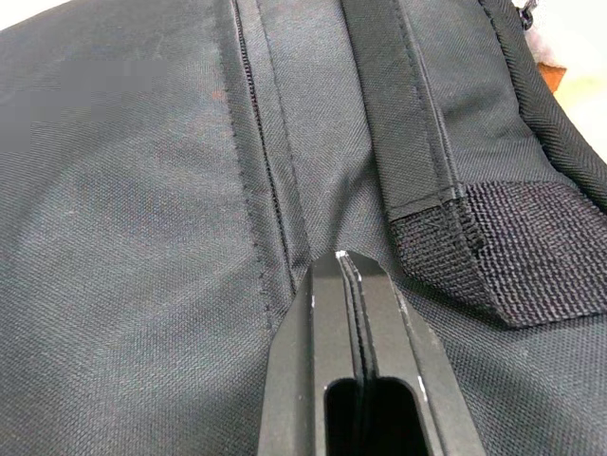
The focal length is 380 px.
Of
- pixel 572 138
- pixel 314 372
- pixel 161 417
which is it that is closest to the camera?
pixel 314 372

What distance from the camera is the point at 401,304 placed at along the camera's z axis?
2.76 inches

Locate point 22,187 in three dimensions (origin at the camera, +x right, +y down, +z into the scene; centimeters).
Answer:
(-8.8, -1.2, 11.6)

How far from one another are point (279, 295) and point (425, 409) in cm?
4.7

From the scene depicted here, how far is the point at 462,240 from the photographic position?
0.297 ft

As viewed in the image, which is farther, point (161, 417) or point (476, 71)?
point (476, 71)

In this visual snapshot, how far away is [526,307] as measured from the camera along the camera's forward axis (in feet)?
0.283

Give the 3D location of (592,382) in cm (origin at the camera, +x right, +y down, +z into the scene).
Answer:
(6.0, 3.2, 7.7)

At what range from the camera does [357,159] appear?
4.34 inches

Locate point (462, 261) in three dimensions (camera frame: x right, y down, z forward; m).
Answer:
(0.038, 0.008, 0.090)

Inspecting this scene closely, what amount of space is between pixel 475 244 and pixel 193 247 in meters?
0.073

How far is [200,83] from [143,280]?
68mm

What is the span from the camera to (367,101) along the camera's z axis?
115 mm

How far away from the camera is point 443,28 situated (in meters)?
0.126

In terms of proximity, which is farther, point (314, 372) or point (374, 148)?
point (374, 148)

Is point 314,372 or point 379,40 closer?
point 314,372

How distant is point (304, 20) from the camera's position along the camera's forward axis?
0.420 feet

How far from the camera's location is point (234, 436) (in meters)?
0.080

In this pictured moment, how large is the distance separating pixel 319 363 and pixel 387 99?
3.16 inches

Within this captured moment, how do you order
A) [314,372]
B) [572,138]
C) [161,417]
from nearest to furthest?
[314,372] → [161,417] → [572,138]

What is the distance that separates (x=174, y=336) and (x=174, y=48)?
10.1cm

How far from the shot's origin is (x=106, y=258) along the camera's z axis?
0.101 metres

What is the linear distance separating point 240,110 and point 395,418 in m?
0.093
